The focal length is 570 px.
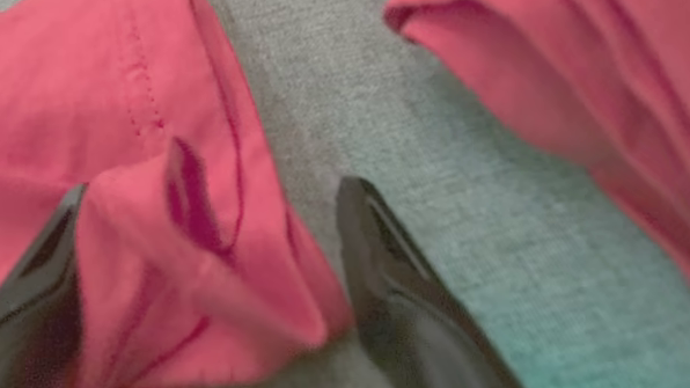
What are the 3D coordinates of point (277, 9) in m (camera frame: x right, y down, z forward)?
(-0.016, -0.045, 0.136)

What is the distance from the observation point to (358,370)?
8.6 cm

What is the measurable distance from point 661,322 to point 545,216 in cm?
2.1

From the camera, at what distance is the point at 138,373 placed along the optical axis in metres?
0.08

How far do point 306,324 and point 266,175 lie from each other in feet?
0.08

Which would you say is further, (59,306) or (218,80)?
(218,80)

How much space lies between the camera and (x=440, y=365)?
75mm

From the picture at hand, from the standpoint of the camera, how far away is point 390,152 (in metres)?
0.11

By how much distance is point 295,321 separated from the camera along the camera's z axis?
0.261 feet

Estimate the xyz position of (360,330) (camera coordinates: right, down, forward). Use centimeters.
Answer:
(0.2, 2.0, 8.9)

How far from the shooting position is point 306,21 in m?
0.13

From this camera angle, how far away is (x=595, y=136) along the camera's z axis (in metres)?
0.09

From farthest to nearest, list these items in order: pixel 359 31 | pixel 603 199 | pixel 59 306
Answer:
pixel 359 31
pixel 603 199
pixel 59 306

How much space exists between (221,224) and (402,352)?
0.103 feet

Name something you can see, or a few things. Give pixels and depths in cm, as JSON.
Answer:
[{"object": "cushion", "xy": [489, 246], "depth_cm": 9.7}]

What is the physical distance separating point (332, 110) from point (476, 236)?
0.04 metres

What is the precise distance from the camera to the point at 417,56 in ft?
0.40

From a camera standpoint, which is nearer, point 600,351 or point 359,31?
point 600,351
